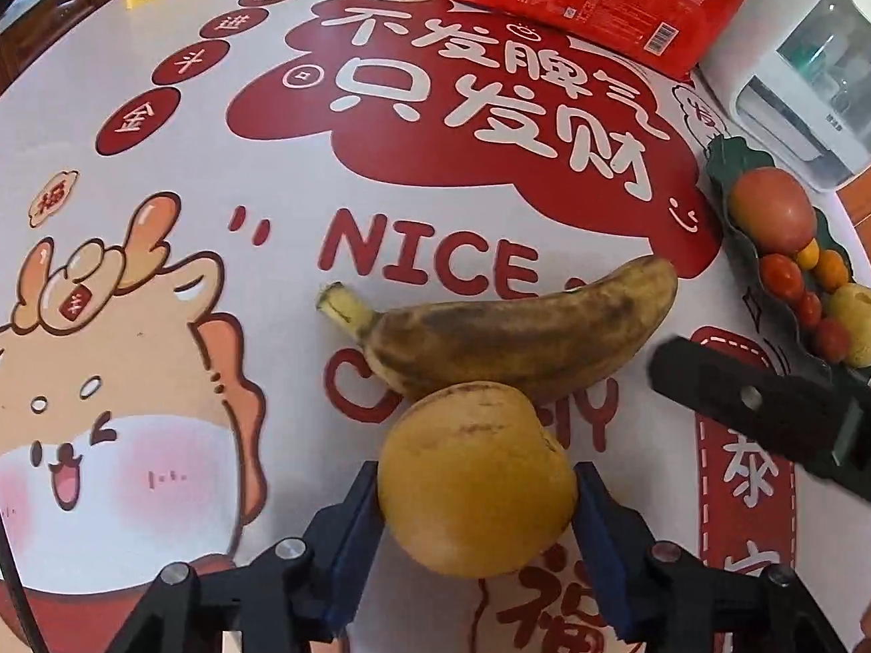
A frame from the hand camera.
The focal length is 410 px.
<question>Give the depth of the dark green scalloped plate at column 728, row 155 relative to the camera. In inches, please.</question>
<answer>Roughly 10.0 inches from the viewpoint.</answer>
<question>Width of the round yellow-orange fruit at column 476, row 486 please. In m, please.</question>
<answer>The round yellow-orange fruit at column 476, row 486: about 0.045 meters.</answer>
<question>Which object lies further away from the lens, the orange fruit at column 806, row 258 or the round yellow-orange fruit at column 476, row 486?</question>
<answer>The orange fruit, I'd say.</answer>
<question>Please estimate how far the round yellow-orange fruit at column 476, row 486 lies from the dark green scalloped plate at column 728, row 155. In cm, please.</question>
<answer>About 33.3 centimeters.</answer>
